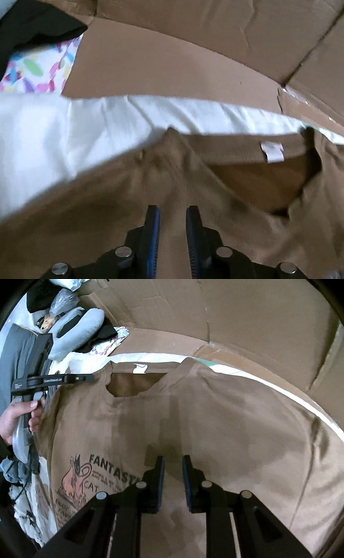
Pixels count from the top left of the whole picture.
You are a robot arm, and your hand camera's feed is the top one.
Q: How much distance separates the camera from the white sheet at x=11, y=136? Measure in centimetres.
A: That's 11.7 centimetres.
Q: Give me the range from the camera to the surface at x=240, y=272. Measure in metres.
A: Somewhere near 0.061 metres.
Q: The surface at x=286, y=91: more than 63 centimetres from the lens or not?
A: no
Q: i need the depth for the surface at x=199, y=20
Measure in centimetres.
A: 24.3 centimetres or so.
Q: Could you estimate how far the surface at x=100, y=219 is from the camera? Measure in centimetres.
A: 13.5 centimetres, roughly.
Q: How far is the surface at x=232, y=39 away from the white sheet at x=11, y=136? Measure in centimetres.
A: Somewhere around 27.5 centimetres.
